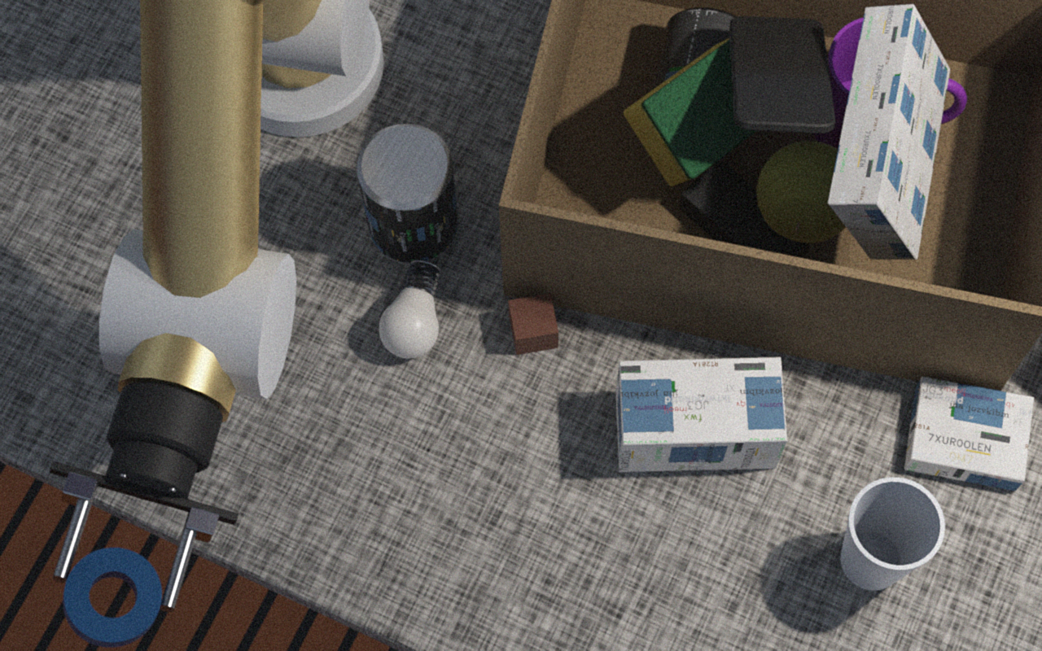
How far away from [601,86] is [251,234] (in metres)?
0.394

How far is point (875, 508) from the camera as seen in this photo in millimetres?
1345

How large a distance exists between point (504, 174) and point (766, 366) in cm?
29.0

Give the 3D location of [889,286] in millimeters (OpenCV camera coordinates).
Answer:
(262, -28, 1288)

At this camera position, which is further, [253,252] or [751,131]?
[751,131]

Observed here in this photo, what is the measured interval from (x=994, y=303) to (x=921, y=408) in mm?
146

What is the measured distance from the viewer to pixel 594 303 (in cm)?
144.3

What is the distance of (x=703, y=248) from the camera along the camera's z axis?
130.1 centimetres

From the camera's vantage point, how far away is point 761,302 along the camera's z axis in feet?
4.481

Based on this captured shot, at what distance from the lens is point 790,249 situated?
144.8 cm

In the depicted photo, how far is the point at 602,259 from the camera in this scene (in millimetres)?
1359

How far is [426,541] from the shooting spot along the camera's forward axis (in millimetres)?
1396

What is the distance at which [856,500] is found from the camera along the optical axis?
4.248 ft

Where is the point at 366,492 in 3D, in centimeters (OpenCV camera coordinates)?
(-12.0, 13.0, 141.1)

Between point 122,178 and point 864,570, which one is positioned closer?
point 864,570

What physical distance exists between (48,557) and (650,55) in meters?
1.188

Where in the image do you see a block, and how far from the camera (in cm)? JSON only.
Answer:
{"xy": [533, 324], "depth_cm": 142.5}
